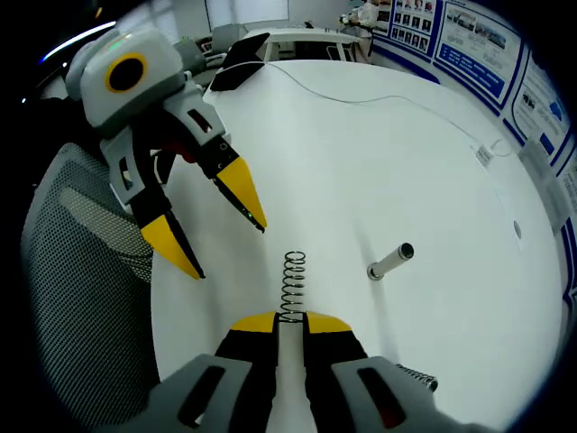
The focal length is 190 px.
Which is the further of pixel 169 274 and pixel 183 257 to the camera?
pixel 169 274

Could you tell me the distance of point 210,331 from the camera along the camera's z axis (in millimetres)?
135

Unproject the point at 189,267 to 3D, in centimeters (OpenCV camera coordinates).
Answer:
(-6.2, 2.7, 10.1)

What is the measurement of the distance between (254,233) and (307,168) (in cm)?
9.7

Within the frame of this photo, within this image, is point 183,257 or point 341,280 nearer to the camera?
point 183,257

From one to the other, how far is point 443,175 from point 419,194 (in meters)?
0.078

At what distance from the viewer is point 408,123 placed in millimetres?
272

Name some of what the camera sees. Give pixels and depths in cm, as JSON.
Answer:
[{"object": "pin", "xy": [390, 262], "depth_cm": 12.3}, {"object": "spring", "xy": [294, 284], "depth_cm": 15.2}]

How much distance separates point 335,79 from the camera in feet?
1.176

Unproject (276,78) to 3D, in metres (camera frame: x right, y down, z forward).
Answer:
(-0.038, -0.355, 0.366)

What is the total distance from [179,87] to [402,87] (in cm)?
57.1

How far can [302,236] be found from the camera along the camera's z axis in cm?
17.4

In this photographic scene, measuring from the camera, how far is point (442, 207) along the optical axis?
18.5 centimetres

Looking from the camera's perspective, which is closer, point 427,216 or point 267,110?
point 427,216

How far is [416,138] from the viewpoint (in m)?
0.249

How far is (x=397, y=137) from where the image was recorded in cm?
24.6

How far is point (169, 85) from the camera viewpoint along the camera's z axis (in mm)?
86
